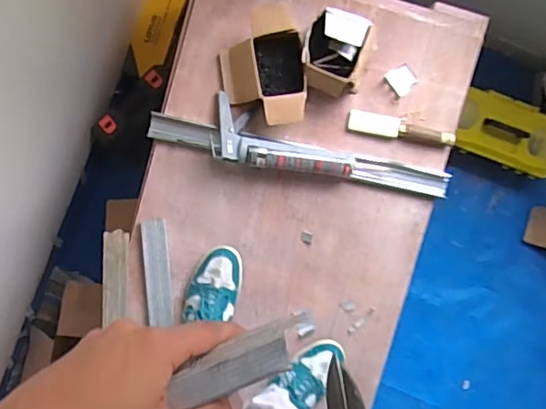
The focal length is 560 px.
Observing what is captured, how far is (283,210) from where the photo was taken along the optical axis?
123.0 cm

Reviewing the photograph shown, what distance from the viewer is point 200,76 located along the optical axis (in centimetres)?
118.3

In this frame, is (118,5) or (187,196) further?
(118,5)

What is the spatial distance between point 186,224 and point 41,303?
0.970m

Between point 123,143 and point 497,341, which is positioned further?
point 497,341

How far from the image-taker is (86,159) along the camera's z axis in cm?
174.9

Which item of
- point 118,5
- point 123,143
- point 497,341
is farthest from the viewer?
point 497,341

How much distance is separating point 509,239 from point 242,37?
1320 millimetres

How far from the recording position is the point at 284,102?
3.687 ft

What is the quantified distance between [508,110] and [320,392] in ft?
3.647

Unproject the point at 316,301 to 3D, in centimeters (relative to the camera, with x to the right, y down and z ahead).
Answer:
(9.7, 21.5, 124.6)

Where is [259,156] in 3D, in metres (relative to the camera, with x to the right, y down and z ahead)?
(-0.028, -0.097, 1.140)

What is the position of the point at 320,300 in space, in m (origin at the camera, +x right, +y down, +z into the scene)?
(0.105, 0.212, 1.244)

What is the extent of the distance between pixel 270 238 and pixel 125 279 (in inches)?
12.79

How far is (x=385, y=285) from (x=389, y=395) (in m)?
1.024

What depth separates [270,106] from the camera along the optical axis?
112.2 centimetres

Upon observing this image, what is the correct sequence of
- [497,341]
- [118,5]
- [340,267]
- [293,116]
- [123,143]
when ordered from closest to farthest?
[293,116] < [340,267] < [118,5] < [123,143] < [497,341]

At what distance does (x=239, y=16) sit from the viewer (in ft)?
3.875

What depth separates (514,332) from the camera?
205.8 centimetres

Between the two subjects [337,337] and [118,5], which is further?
[118,5]

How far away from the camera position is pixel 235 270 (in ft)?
3.921

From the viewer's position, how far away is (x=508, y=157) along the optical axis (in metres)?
1.885

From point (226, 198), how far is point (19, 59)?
0.493 metres
